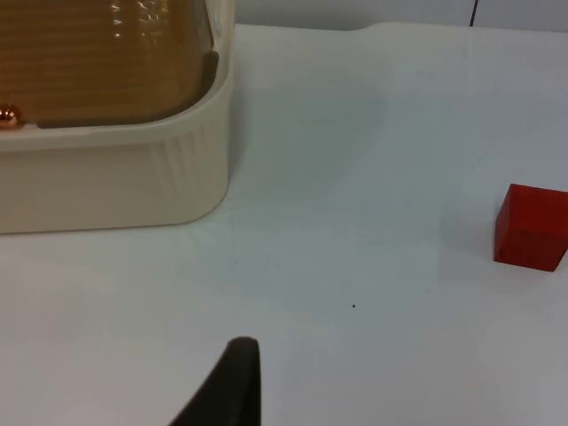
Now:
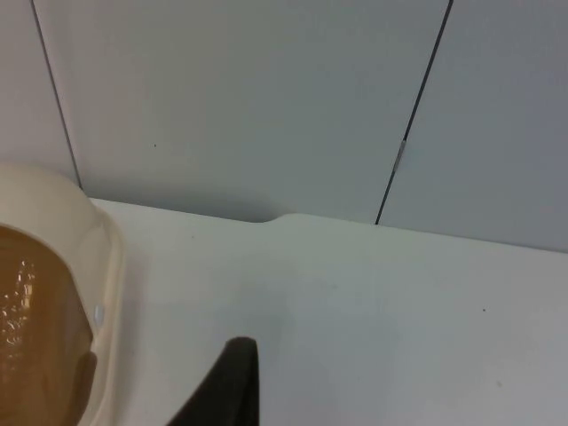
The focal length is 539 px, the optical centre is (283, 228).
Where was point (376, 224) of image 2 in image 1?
[470, 25]
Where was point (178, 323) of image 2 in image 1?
[281, 103]
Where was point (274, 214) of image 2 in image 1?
[366, 26]
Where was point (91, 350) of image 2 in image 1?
[214, 50]
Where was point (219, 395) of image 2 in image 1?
on the gripper
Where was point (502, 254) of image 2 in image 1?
out of view
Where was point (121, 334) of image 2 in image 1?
[229, 111]
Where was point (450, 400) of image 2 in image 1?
[553, 151]
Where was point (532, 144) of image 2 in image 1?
out of view
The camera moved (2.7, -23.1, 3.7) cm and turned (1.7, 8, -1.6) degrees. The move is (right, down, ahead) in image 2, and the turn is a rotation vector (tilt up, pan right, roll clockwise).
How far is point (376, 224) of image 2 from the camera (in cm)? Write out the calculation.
In image 1: (470, 25)
Lens distortion: small
Corrected for the turn = (470, 25) rotated by (-1.7, -8, 1.6) degrees = (393, 54)
Disparity in y = 54 - 224 = -170 px
Pixels from centre = 54 - 228 = -174 px
Depth = (focal length × move down - pixels from centre × move ahead) / disparity = (539 × (-23.1) - (-174) × 3.7) / (-170) = (-12450.9 - (-643.8)) / (-170) = -11807.1 / (-170) = 69.5 cm
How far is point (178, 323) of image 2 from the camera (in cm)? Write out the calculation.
In image 1: (281, 103)
Lens distortion: small
Corrected for the turn = (281, 103) rotated by (-1.7, -8, 1.6) degrees = (209, 118)
Disparity in y = 118 - 323 = -205 px
Pixels from centre = 118 - 228 = -110 px
Depth = (focal length × move down - pixels from centre × move ahead) / disparity = (539 × (-23.1) - (-110) × 3.7) / (-205) = (-12450.9 - (-407)) / (-205) = -12043.9 / (-205) = 58.8 cm
